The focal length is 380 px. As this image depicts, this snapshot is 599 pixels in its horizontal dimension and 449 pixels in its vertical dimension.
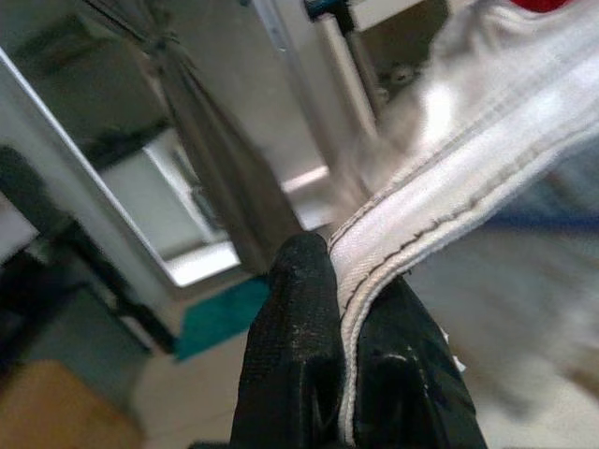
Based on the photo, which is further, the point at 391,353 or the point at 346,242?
the point at 346,242

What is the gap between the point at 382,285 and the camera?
0.067m

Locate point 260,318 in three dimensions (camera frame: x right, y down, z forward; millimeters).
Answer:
(-8, 17, 68)

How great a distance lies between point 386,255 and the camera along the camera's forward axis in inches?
2.75

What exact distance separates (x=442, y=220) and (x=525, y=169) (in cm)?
1.7

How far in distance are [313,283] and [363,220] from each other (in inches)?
0.95

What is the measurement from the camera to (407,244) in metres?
0.069

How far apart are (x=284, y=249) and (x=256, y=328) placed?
0.018m

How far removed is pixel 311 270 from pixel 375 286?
12 millimetres

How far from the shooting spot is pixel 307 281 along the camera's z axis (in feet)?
0.216

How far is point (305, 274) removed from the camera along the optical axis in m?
0.067

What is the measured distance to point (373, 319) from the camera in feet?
0.210

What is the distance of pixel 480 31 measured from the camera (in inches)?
21.98

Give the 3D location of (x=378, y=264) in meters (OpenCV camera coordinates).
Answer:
(0.014, 0.007, 0.069)

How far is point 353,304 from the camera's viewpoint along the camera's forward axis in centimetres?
6.6

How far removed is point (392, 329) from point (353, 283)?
0.036 feet

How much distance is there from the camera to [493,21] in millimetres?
544

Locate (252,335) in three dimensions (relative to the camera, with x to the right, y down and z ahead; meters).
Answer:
(-0.009, 0.019, 0.067)

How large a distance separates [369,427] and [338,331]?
15 millimetres
